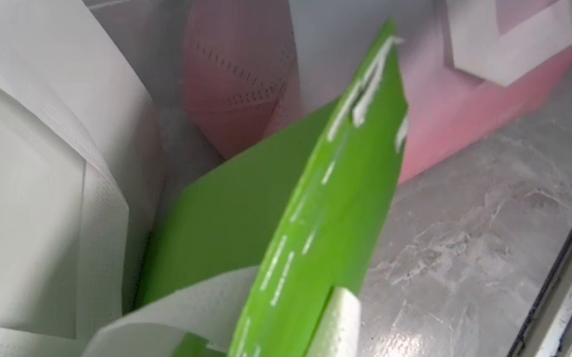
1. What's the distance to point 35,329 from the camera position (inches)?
5.9
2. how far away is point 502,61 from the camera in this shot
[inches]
11.1
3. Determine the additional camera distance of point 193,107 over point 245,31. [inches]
3.5
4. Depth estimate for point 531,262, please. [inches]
15.6
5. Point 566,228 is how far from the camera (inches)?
16.4
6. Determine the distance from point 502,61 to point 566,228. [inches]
7.8
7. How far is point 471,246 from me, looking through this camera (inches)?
15.3
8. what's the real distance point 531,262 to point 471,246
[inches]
1.9
